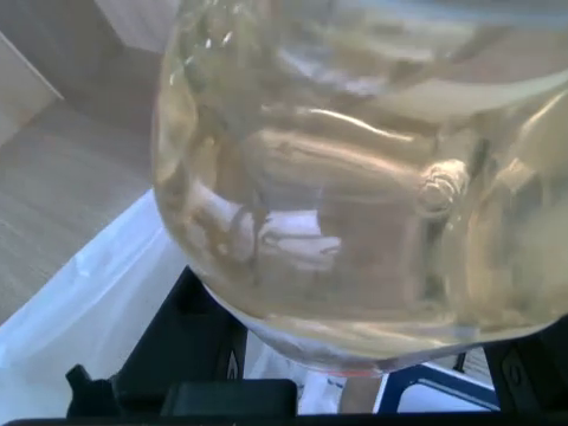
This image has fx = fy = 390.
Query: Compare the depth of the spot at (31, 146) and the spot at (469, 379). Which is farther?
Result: the spot at (31, 146)
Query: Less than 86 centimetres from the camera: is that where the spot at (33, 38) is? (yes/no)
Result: yes
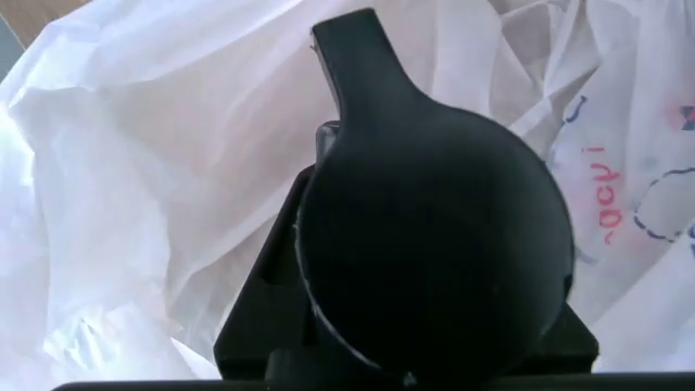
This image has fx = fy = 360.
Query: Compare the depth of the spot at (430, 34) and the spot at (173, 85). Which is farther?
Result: the spot at (430, 34)
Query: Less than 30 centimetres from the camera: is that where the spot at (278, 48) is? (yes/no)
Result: yes
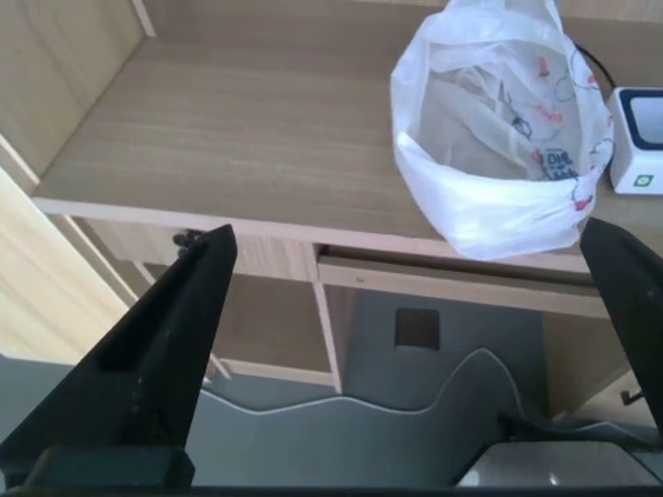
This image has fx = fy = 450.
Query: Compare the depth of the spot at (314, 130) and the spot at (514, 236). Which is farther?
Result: the spot at (314, 130)
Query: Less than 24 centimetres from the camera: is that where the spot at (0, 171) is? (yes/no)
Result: no
